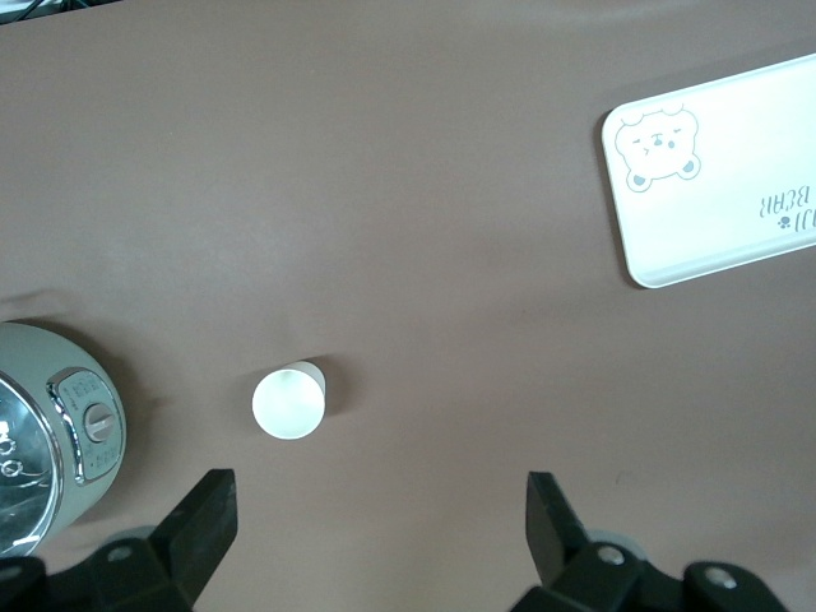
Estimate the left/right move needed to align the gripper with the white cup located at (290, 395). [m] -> 0.118 left
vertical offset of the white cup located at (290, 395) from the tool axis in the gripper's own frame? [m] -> 0.057 down
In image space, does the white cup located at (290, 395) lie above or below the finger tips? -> above
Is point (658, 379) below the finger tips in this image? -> no
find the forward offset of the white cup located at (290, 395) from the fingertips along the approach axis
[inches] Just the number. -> 13.8
